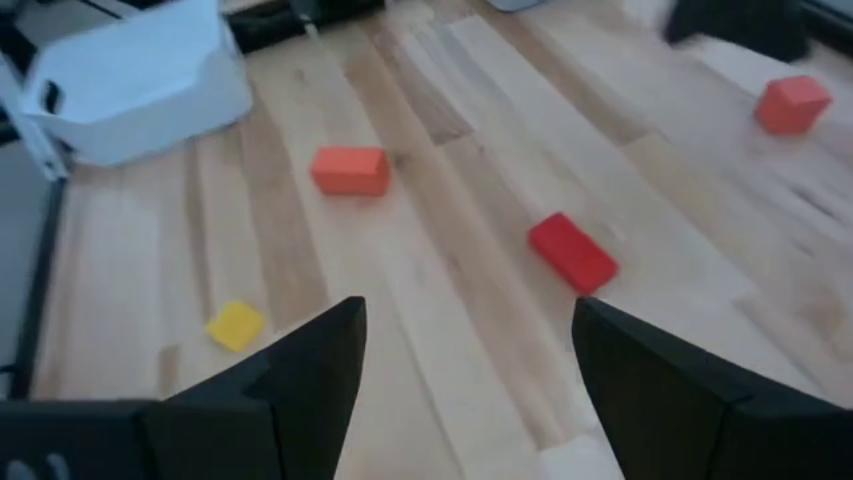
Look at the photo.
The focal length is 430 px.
I'm wondering whether the orange block at (795, 100) is less wide than 70 mm. Yes or no?
yes
How far does the camera sit from the orange block at (795, 100) in millimeters?
roughly 321 mm
